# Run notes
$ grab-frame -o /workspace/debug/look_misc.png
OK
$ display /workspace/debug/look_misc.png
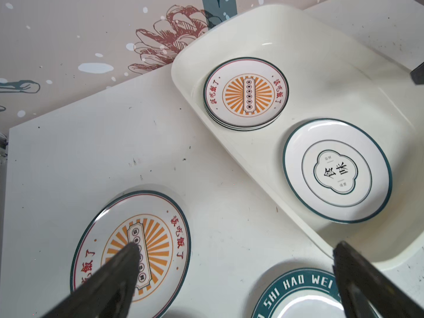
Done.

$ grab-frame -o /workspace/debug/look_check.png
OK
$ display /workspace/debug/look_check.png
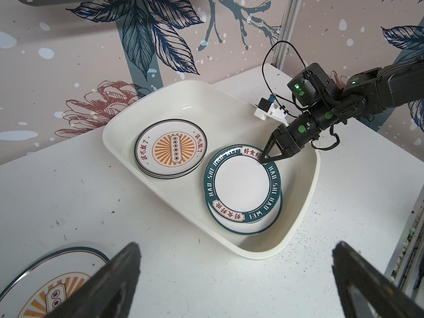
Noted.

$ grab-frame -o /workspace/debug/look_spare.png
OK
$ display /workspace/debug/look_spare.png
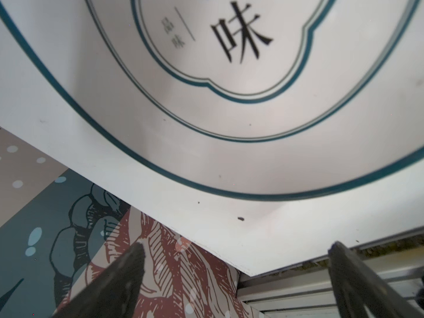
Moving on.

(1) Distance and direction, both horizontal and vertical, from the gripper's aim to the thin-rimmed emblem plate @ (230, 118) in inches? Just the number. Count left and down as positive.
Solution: [0.1, -2.1]
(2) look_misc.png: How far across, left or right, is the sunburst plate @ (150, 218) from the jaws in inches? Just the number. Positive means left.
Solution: 5.6
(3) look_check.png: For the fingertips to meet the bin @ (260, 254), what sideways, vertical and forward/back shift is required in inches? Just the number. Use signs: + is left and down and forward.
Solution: [-1.7, 8.3, 5.7]
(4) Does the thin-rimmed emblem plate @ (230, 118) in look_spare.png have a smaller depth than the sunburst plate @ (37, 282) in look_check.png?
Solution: yes
